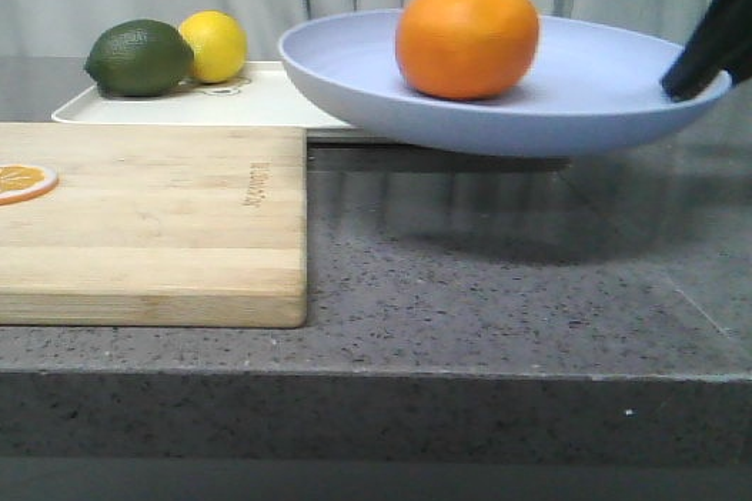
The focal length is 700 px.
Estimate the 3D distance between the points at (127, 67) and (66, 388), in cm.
39.9
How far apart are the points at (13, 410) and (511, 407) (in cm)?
17.6
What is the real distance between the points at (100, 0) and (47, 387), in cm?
69.5
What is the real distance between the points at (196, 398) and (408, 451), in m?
0.079
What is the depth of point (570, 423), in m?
0.248
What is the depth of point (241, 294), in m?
0.261
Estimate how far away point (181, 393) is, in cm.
24.6
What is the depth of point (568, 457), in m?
0.254
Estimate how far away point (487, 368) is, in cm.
24.4
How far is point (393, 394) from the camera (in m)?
0.245
